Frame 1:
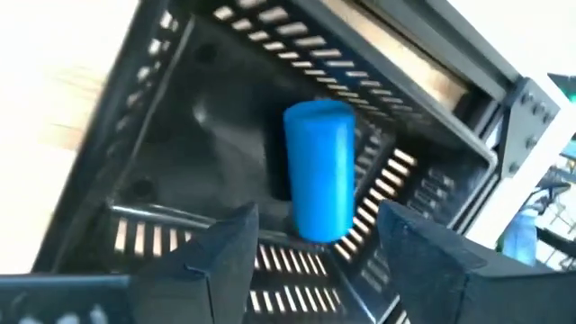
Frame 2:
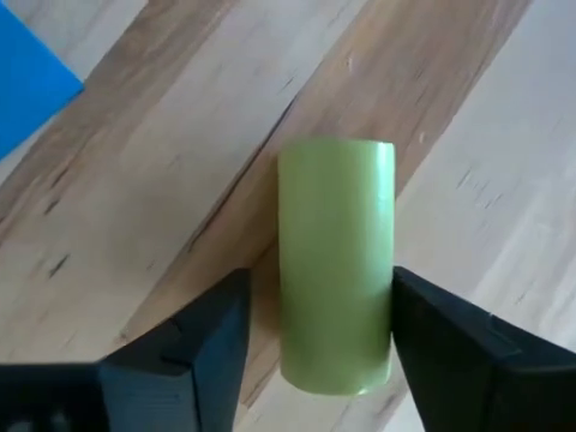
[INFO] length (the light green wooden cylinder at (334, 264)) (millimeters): 61
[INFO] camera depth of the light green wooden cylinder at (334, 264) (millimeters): 92
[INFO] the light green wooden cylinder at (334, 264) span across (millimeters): 29
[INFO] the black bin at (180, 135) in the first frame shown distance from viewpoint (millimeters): 122
